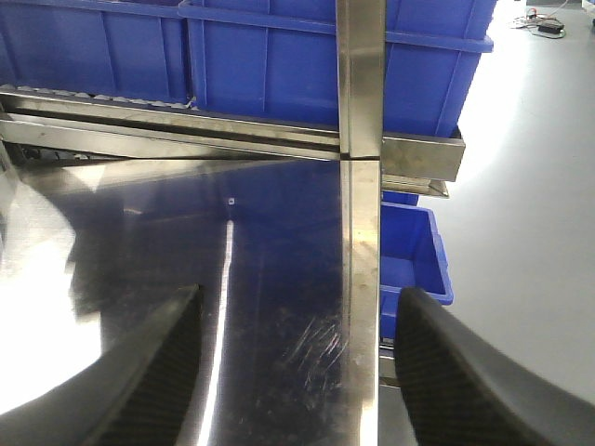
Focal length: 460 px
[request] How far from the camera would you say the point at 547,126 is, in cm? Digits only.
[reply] 244.8
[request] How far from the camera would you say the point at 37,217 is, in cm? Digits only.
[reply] 62.8
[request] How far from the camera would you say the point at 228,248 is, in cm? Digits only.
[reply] 54.4
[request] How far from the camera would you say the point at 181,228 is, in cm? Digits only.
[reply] 58.6
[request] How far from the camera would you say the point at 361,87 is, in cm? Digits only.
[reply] 64.1
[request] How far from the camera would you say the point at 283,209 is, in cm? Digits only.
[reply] 60.6
